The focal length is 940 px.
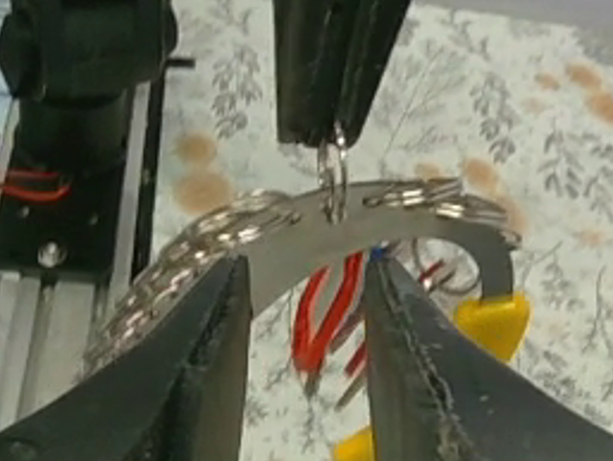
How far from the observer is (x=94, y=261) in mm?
539

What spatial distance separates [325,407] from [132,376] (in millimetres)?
427

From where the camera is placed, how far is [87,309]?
1.728 feet

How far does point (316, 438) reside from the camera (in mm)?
501

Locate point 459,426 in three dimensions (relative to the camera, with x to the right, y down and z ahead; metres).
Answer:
(0.013, 0.017, 0.083)

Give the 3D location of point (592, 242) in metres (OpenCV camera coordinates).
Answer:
(0.197, 0.008, 0.644)

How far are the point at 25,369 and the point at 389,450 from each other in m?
0.419

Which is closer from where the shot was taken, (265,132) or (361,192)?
(361,192)

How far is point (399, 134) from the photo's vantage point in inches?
26.62

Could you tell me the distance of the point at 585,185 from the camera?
0.681 meters

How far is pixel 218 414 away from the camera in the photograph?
0.316ft

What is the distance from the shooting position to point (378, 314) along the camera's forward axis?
0.123 metres

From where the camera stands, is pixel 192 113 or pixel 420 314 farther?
pixel 192 113

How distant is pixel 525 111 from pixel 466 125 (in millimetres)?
61

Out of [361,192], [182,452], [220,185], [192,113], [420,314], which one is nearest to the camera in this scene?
[182,452]

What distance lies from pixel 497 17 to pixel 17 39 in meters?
0.459

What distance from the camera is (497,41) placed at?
0.780 m

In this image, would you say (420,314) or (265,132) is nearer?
(420,314)

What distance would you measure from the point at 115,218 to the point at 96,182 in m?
0.030

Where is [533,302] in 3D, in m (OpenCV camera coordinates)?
(0.143, 0.045, 0.595)

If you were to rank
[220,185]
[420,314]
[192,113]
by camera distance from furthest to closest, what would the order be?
[192,113], [220,185], [420,314]

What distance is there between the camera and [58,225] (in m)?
0.551

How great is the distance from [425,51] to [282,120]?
608mm
